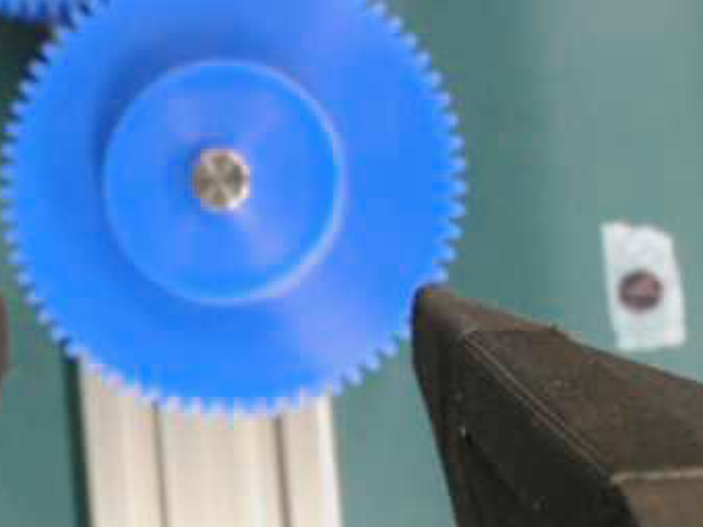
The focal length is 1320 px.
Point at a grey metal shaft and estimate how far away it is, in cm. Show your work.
Pixel: (220, 174)
Endpoints: (221, 149), (221, 209)
Apparent size = 209 - 149 = 60 px
Real size ≈ 1.3 cm
Depth = focal length · real size / apparent size = 1320 · 1.3 / 60 = 28.6 cm
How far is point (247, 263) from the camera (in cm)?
28.1
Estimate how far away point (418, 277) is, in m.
0.29
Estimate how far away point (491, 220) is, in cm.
35.5
